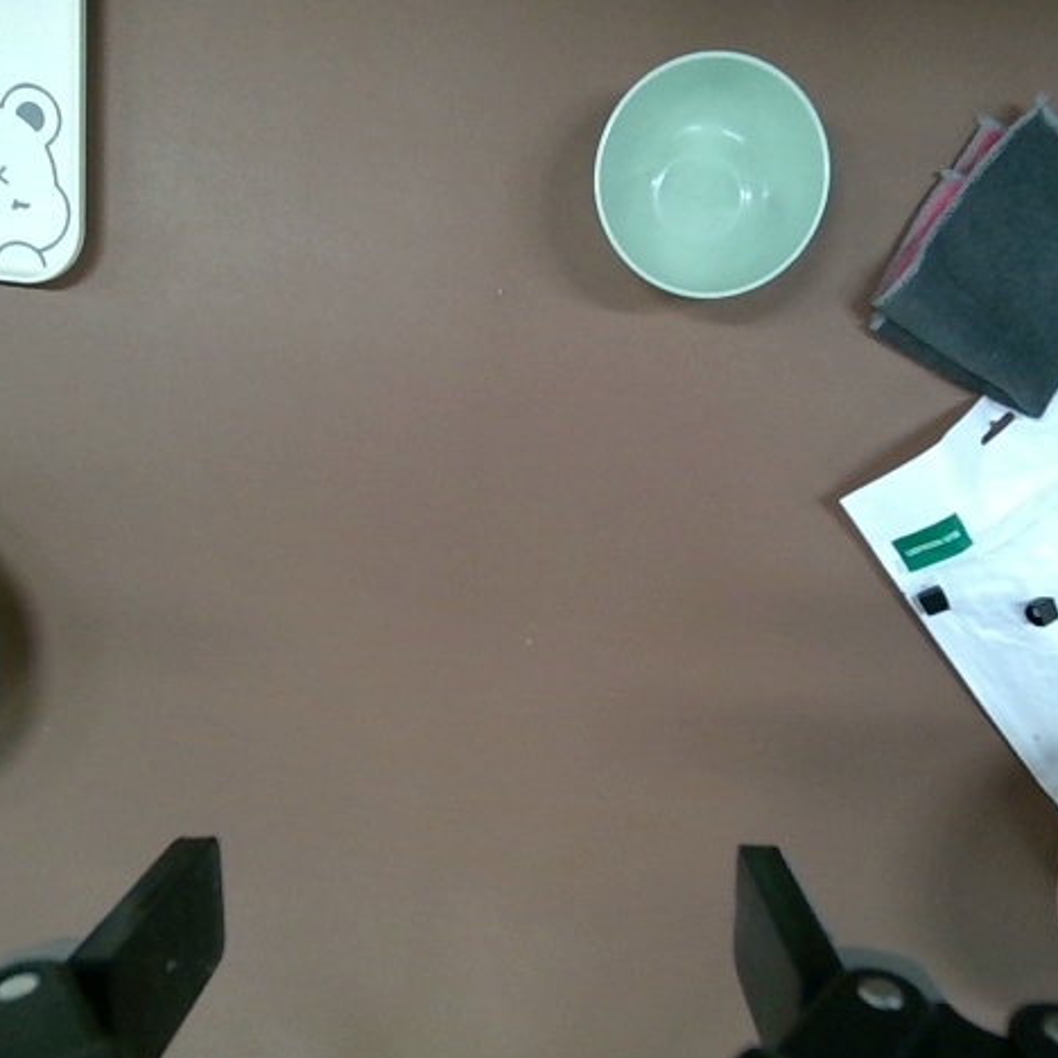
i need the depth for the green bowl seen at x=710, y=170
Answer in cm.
48.8 cm.
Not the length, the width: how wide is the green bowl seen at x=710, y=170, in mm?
121 mm.
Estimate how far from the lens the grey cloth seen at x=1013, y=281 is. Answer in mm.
488 mm.
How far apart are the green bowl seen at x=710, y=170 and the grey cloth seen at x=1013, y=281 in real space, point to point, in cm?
18.1 cm.
